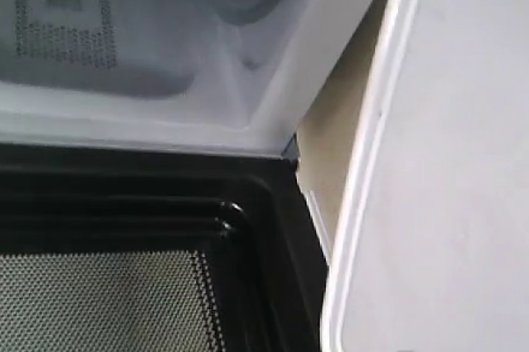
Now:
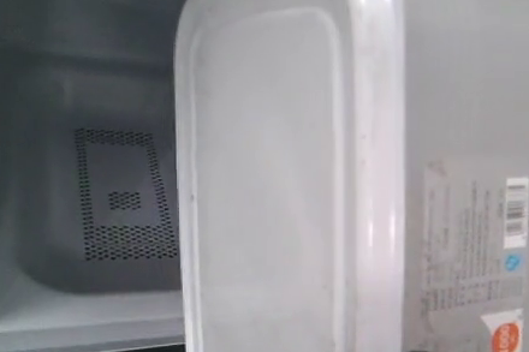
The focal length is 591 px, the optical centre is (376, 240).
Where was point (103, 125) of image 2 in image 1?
out of view
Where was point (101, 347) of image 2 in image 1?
[25, 142]
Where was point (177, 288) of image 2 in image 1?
[111, 98]
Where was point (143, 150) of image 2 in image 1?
out of view
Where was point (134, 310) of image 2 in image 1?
[62, 110]
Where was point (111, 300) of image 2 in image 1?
[38, 97]
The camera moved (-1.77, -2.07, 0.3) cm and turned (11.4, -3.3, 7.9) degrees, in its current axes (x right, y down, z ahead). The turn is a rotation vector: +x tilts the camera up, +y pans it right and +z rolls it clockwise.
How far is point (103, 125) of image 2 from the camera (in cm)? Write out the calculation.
Same point in image 1: out of view, so can't triangulate
Depth ≈ 46.7 cm
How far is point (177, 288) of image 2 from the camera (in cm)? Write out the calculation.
Same point in image 1: (111, 98)
Lens distortion: small
With the camera's turn undone = (111, 98) rotated by (-11.4, 3.3, -7.9) degrees = (148, 253)
Disparity in y = 253 - 288 = -35 px
Pixels from centre = 253 - 240 = 13 px
Depth = (focal length * move down - pixels from centre * move ahead) / disparity = (591 * (-2.07) - 13 * 0.3) / (-35) = (-1223.37 - 3.9) / (-35) = -1227.27 / (-35) = 35.1 cm
